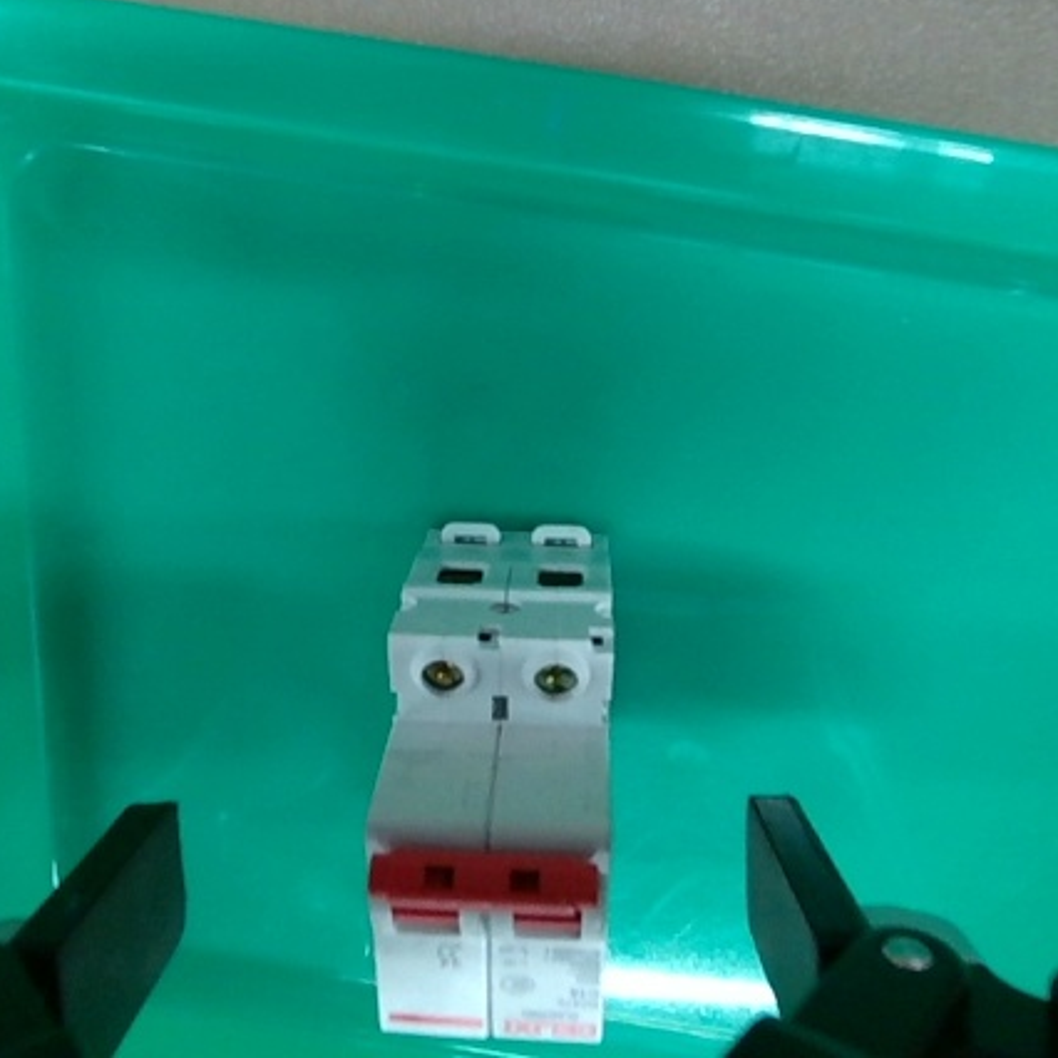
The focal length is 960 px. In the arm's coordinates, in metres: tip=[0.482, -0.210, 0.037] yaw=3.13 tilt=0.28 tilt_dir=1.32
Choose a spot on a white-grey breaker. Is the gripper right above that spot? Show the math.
White-grey breaker: at (495, 736)
Going straight down, the gripper lands at: (464, 815)
Gap right in the image ≈ 0.006 m
Gap up in the image ≈ 0.021 m
Image right, in the arm's axes = (cos(yaw), sin(yaw)) = (cos(3.13), sin(3.13)) = (-1.000, 0.012)
Image up, in the arm's axes = (-sin(yaw), cos(yaw)) = (-0.012, -1.000)
Move = gap right × image right + gap up × image up = 0.006 × (-1.000, 0.012) + 0.021 × (-0.012, -1.000) = (-0.006, -0.021) m
New position = tip + move = (0.482, -0.210) + (-0.006, -0.021) = (0.476, -0.231) m
Distance to move = √((-0.006)² + (-0.021)²) = 0.022 m
Lined up (within 0.02 m)? 0.022 ≥ 0.02, so no
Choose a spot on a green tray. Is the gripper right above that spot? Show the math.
Green tray: at (969, 490)
Going straight down, the gripper lands at: (464, 815)
Gap right in the image ≈ 0.091 m
Gap up in the image ≈ 0.045 m
Image right, in the arm's axes = (cos(yaw), sin(yaw)) = (cos(3.13), sin(3.13)) = (-1.000, 0.012)
Image up, in the arm's axes = (-sin(yaw), cos(yaw)) = (-0.012, -1.000)
Move = gap right × image right + gap up × image up = 0.091 × (-1.000, 0.012) + 0.045 × (-0.012, -1.000) = (-0.092, -0.044) m
New position = tip + move = (0.482, -0.210) + (-0.092, -0.044) = (0.390, -0.254) m
Distance to move = √((-0.092)² + (-0.044)²) = 0.102 m
Lined up (within 0.02 m)? 0.102 ≥ 0.02, so no
